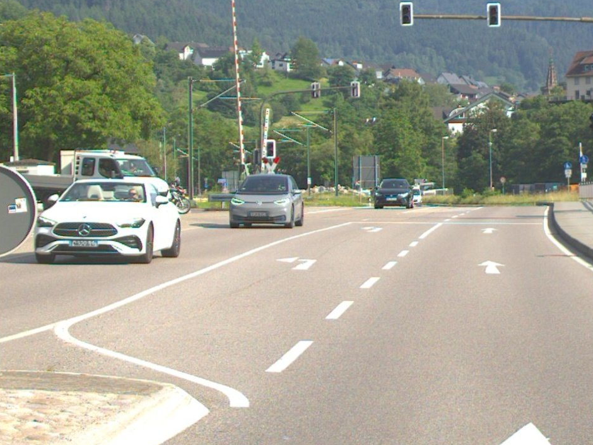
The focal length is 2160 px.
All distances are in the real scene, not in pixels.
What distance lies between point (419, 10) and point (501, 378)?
58.2m

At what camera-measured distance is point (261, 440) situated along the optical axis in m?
12.2

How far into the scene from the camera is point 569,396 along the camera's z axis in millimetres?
14753

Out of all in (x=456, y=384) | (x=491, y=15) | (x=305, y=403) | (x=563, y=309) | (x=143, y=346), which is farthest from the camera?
(x=491, y=15)

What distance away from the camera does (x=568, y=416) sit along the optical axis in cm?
1359

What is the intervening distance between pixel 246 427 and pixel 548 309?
453 inches

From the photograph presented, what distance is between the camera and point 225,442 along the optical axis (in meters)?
12.0

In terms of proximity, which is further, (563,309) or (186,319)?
(563,309)

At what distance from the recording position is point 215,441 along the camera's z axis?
12.1m

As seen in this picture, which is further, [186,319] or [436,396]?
[186,319]

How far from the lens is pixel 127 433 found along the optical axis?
37.6 ft

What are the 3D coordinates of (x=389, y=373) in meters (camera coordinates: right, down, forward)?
(0.70, 1.13, 16.16)

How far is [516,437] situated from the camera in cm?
1248

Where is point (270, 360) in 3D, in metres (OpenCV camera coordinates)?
(-0.21, 1.09, 17.25)

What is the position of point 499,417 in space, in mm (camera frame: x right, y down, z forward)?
(1270, 1213, 13491)

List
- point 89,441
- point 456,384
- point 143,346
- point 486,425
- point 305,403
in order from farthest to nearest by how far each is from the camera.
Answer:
point 143,346, point 456,384, point 305,403, point 486,425, point 89,441

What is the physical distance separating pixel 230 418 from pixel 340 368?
3424mm

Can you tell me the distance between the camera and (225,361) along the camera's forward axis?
1707 cm

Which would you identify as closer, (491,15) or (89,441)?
(89,441)

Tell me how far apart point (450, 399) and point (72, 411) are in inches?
134

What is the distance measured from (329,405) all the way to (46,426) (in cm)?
314

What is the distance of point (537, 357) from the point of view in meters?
17.5

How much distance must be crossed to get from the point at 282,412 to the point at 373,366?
3360 mm
